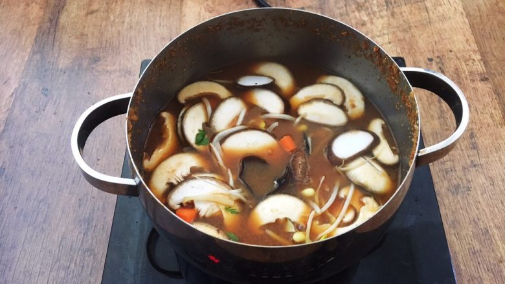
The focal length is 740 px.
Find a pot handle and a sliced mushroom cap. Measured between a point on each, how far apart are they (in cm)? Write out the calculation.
Pot handle: pixel (83, 134), depth ≈ 56.3 cm
Sliced mushroom cap: pixel (201, 195), depth ≈ 59.8 cm
Gap in the image plane ≈ 9.9 cm
Depth gap = 59.8 - 56.3 = 3.5 cm
Total distance = sqrt(gap in the image plane^2 + depth gap^2) = sqrt(9.9^2 + 3.5^2) = 10.5 cm
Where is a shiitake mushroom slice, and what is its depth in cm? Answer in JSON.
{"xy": [278, 211], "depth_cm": 59.2}
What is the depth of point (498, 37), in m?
0.79
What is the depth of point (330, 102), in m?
0.68
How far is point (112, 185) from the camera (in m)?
0.55
